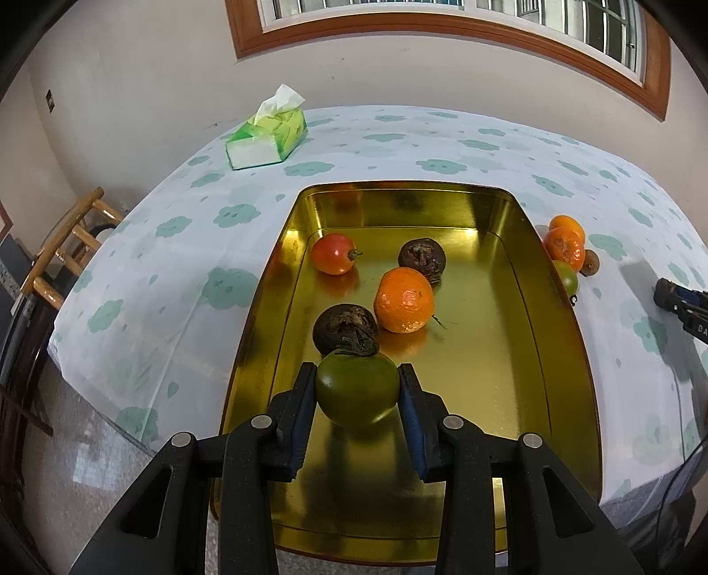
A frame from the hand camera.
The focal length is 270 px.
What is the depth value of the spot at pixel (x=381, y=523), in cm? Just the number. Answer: 10.6
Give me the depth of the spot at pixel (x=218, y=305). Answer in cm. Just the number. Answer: 20.4
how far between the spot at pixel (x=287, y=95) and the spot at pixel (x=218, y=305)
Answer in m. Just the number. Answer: 0.370
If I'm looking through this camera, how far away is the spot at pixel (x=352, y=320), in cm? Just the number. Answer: 15.2
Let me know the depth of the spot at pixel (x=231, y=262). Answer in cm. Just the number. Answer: 23.4
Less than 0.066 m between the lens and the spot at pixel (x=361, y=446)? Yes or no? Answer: no
